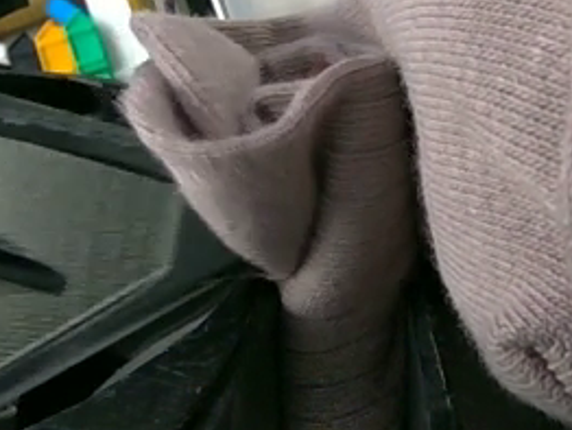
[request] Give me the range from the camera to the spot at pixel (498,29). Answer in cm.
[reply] I'd say 9.3 cm.
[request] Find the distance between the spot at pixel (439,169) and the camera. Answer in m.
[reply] Depth: 0.107 m.
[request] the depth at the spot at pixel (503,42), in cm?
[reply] That's 9.3 cm.
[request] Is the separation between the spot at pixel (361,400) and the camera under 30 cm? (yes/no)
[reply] Yes.
